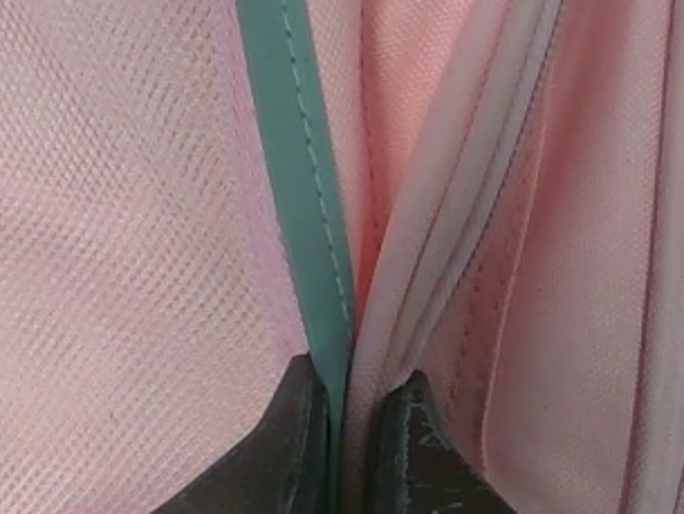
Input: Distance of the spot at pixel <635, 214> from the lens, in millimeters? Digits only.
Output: 148
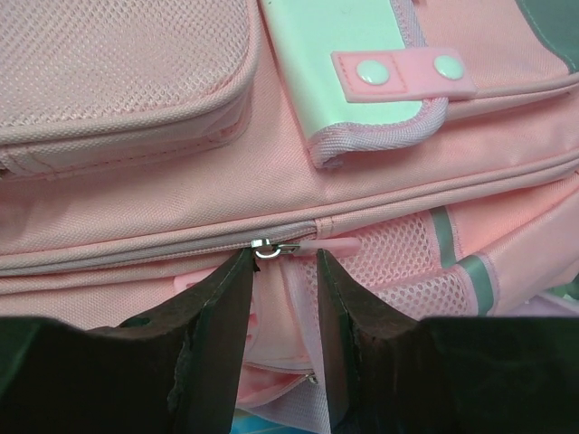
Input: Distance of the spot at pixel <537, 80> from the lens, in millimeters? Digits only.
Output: 164
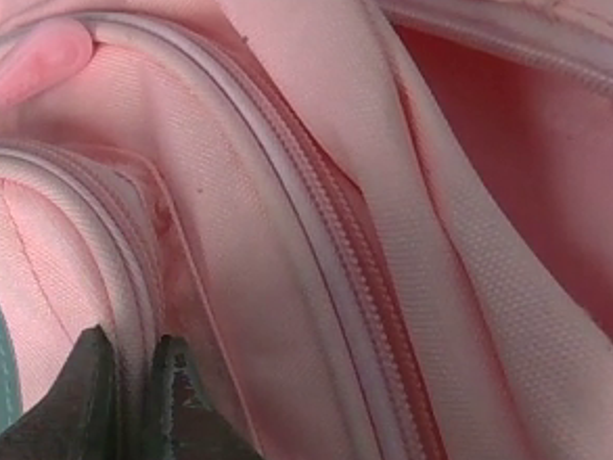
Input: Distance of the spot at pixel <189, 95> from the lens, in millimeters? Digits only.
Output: 153
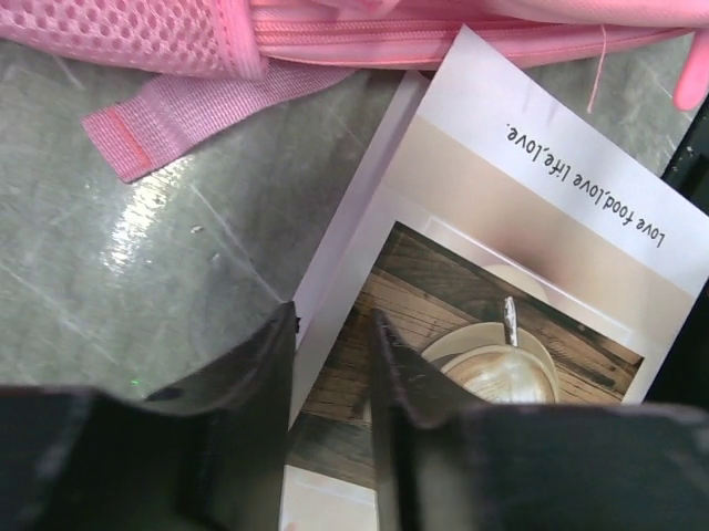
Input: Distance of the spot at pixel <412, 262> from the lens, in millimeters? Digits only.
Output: 150
